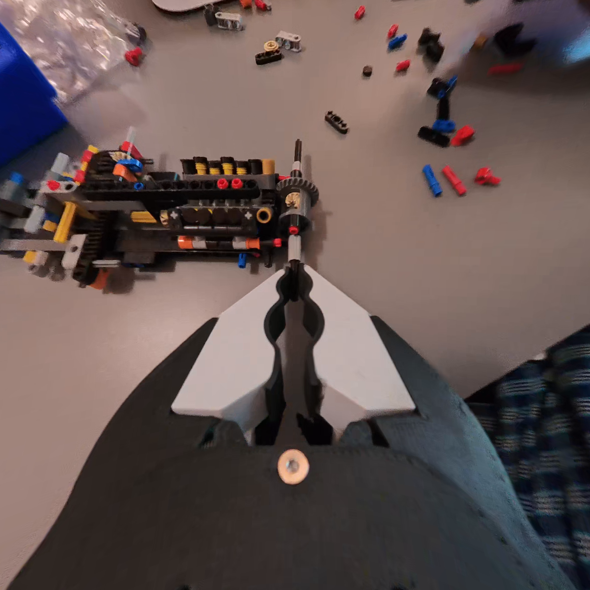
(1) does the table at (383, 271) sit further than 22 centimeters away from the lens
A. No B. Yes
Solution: A
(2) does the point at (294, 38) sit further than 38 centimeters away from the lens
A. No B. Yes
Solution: A
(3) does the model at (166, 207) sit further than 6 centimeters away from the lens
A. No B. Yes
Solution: B
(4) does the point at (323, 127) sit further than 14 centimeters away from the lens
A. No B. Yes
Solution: B
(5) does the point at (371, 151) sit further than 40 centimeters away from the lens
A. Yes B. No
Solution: B
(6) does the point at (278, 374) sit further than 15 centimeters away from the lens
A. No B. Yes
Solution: A
